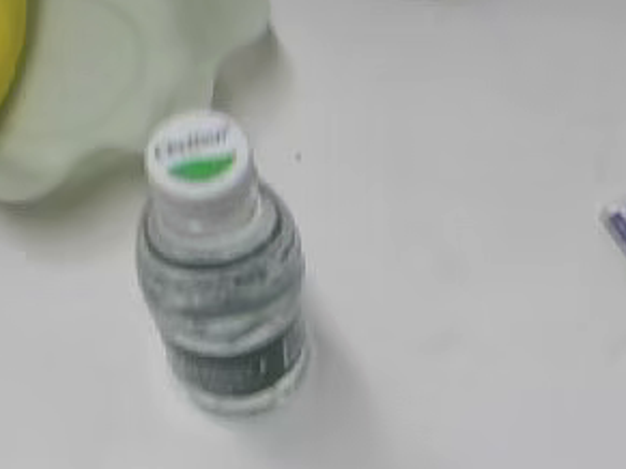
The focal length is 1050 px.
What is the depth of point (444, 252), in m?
0.481
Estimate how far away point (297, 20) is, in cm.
53.4
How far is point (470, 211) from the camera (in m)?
0.489
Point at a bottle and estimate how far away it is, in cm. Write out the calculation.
Location: (222, 267)
Edge pixels: (138, 268), (301, 256)
Apparent span = sqrt((301 - 138)**2 + (268 - 256)**2) = 163 px
True span ~ 5.5 cm
Depth = focal length * true span / apparent span = 1050 * 5.5 / 163 = 35.4 cm
